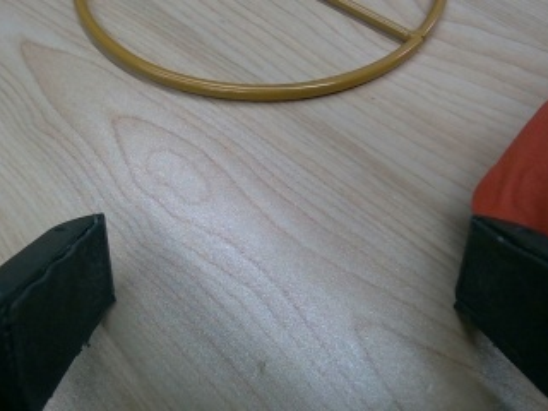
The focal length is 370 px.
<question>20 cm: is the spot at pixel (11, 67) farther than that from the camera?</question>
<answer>no</answer>
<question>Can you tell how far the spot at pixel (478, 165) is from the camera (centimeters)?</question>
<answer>12.0</answer>
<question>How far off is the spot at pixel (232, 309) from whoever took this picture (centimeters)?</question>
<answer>9.5</answer>
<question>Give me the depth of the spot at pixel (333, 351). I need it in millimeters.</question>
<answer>92</answer>
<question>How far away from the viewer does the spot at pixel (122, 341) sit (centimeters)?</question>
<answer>9.0</answer>
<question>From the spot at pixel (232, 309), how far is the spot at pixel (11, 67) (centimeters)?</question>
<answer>12.1</answer>
